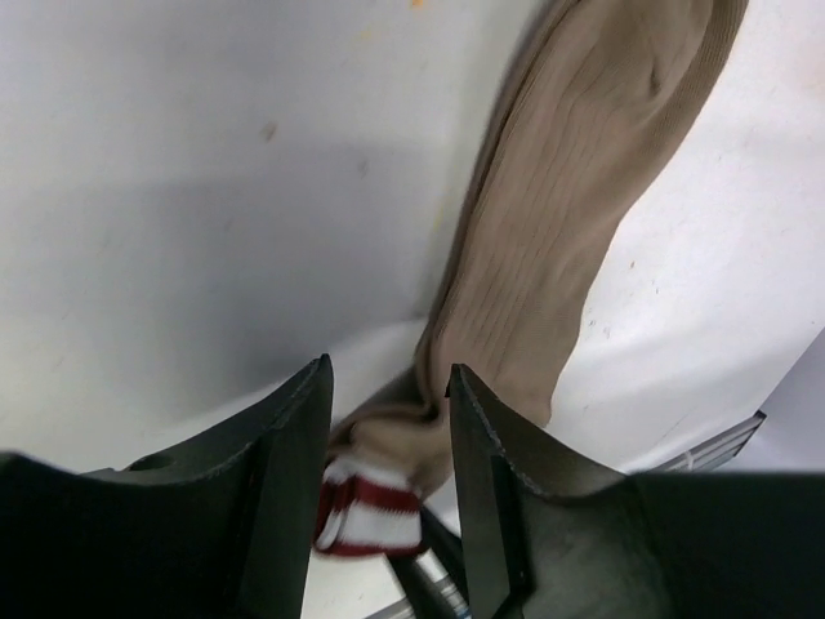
Q: Camera-to-taupe sock at (606,90) range?
A: The taupe sock at (606,90) has a depth from the camera of 0.146m.
Q: I need to center on the taupe sock at (606,90). Shift left or right?
A: In this image, the taupe sock at (606,90) sits on the gripper's right.
